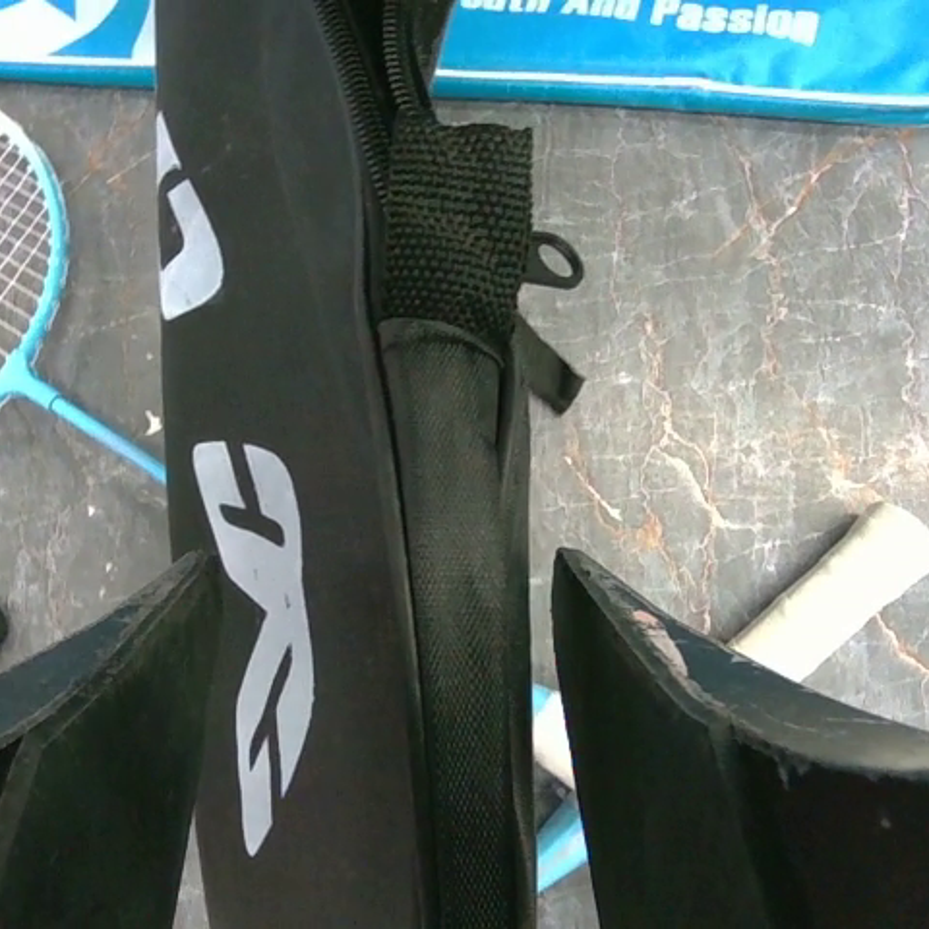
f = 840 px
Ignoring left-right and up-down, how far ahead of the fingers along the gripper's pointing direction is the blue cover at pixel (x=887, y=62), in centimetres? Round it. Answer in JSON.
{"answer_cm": 26}
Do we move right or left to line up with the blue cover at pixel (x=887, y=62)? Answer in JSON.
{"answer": "right"}
